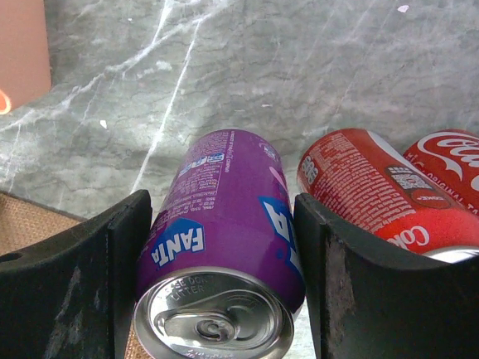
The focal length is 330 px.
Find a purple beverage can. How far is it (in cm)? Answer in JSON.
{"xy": [220, 282], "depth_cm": 10.3}
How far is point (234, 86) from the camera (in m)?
0.199
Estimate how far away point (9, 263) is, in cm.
6.5
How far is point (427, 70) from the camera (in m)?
0.200
